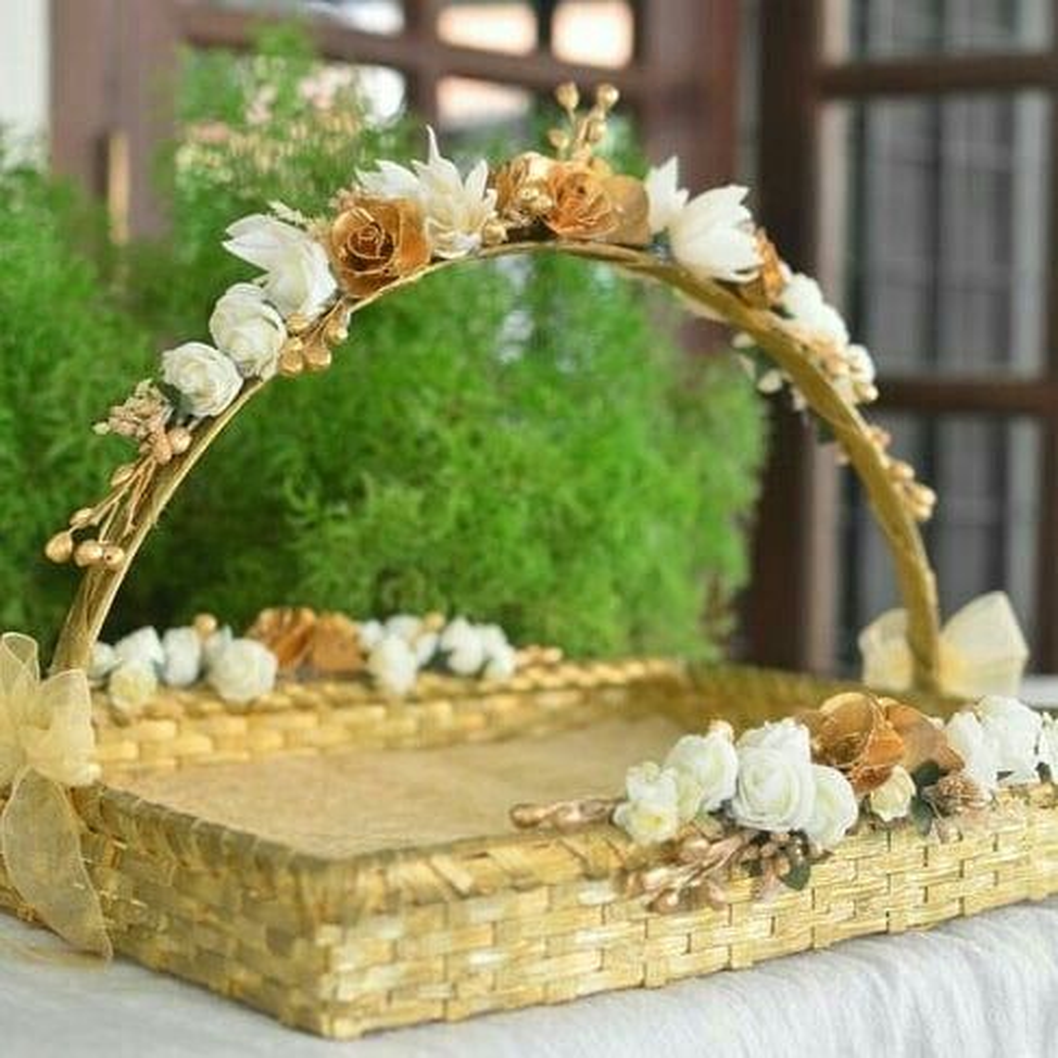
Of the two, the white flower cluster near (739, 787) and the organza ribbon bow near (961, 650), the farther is the organza ribbon bow.
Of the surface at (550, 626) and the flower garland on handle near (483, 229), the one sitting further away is the surface at (550, 626).
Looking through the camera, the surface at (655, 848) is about 115 centimeters away.
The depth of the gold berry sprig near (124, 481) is 119 centimeters.
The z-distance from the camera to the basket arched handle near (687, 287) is 137 centimeters.
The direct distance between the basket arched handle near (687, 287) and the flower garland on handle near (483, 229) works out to 15 centimeters.
